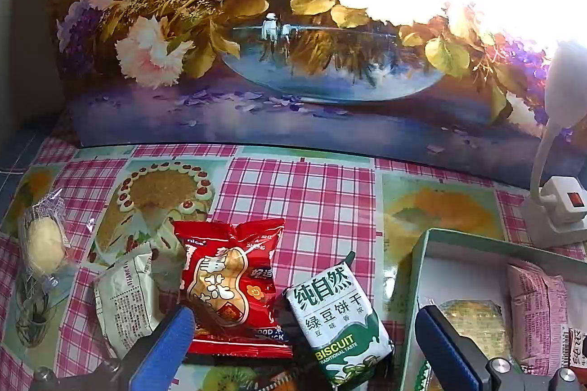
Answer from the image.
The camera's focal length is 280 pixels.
Prompt: Determine the physical width of the green-and-white biscuit packet at 347,338.
(A) 1.4 cm
(B) 0.8 cm
(C) 2.3 cm
(D) 3.9 cm
Response: D

Prompt: Checking: how far is the flower painting at 427,23 from my camera right now?
(A) 138.4 cm
(B) 14.0 cm
(C) 64.4 cm
(D) 30.0 cm
Response: B

